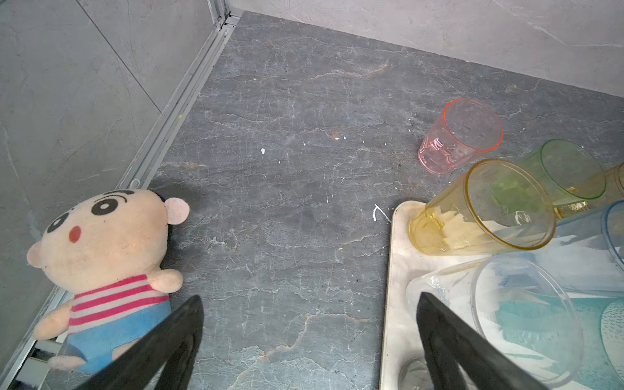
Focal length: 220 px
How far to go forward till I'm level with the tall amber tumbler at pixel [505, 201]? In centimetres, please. about 14.2cm
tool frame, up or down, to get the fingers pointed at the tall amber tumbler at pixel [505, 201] down
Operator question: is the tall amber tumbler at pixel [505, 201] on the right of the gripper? yes
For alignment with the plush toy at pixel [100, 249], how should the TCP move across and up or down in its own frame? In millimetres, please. left by 205mm, down by 59mm
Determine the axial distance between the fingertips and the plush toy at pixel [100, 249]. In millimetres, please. about 101mm
